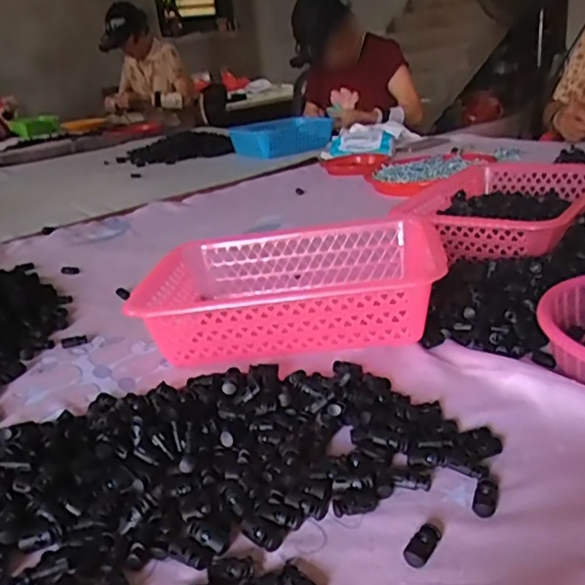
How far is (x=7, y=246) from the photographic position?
1.00m

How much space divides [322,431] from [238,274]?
29.9cm

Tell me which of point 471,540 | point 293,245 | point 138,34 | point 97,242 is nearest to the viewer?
point 471,540

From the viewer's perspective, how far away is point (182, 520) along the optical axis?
0.39 metres

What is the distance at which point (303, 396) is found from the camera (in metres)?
0.50

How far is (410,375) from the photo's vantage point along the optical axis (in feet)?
1.74

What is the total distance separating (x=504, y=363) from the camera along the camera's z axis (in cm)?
50.0

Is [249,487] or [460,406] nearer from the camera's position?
[249,487]

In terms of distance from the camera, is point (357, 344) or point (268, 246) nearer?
point (357, 344)

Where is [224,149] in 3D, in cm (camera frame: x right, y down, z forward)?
(-18.7, -39.5, 164.6)

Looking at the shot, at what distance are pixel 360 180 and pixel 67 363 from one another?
693 mm

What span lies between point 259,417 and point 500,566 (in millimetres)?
209

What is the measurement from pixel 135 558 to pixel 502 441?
26.3 centimetres

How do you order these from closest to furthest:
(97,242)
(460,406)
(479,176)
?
(460,406), (479,176), (97,242)

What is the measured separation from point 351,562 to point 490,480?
0.369 ft

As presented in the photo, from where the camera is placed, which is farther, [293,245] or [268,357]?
[293,245]

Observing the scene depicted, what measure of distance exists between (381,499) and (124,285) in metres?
0.52

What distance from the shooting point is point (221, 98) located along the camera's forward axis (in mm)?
2418

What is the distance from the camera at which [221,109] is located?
2395mm

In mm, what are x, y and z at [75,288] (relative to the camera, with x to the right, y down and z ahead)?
(-297, -5, 818)

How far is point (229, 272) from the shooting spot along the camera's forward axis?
719 mm

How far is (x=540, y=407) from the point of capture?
0.46 m

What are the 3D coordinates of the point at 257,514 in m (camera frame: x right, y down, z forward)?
(-0.022, 0.143, 0.384)
